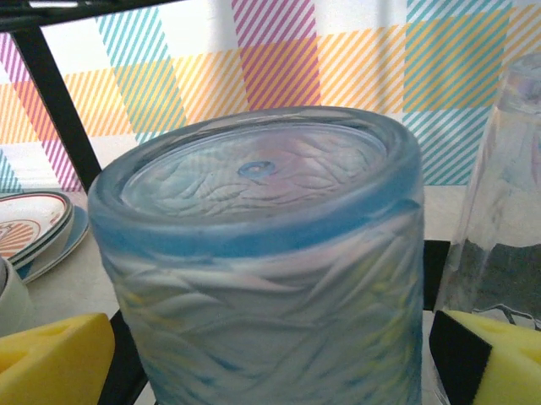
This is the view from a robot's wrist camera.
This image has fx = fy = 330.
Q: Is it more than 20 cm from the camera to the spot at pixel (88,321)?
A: No
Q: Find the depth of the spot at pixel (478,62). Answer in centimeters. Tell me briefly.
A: Maybe 32.1 cm.
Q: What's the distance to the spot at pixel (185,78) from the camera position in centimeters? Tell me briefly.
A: I'd say 40.3 cm.
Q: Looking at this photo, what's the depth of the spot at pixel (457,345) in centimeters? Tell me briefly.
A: Around 8.1 cm.
